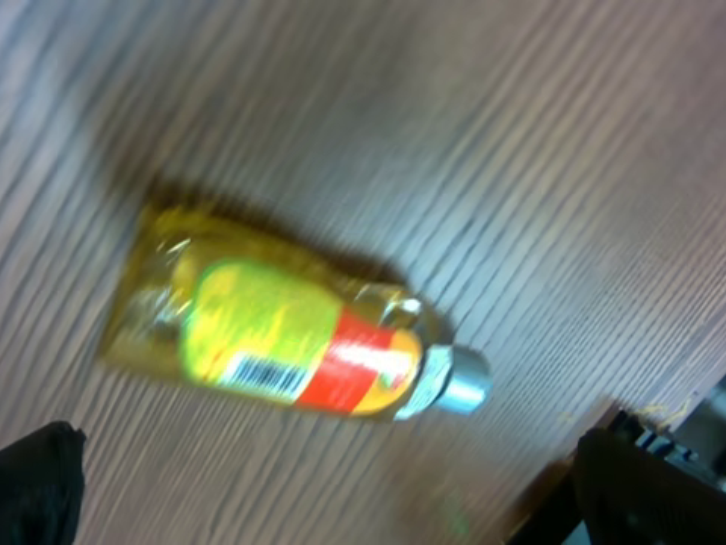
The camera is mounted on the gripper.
> If you measured straight from the spot at pixel (56, 270) to the spot at pixel (68, 283) with a ruler, what would you get (centimeters)?
0.7
> What is the distance between the camera and the spot at pixel (563, 345) (centimeters)?
27.8
> what depth is the spot at pixel (297, 67) at
Use centimeters.
18.0
> Which of these two is further from the camera: the spot at pixel (421, 26), the spot at pixel (495, 150)?
spot at pixel (495, 150)
> Work out how far the spot at pixel (68, 283) is from the camera's viewpoint. Use centimeters.
18.6
> How far off is the spot at pixel (217, 161) from whoever took this picture (centimeters)?
18.4
> distance camera the spot at pixel (56, 270)
Use centimeters.
18.3
> What distance separates the spot at pixel (421, 26) from the spot at pixel (563, 345) (centimeters)?
18.5
